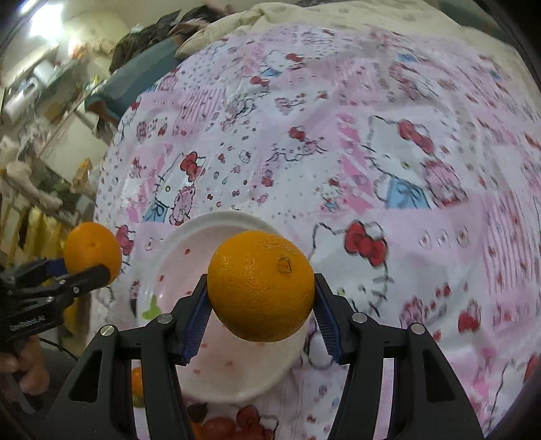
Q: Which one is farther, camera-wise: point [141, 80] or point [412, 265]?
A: point [141, 80]
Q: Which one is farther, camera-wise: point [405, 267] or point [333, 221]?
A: point [333, 221]
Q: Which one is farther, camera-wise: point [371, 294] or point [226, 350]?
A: point [226, 350]
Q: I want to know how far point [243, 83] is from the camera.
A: 33.3 cm
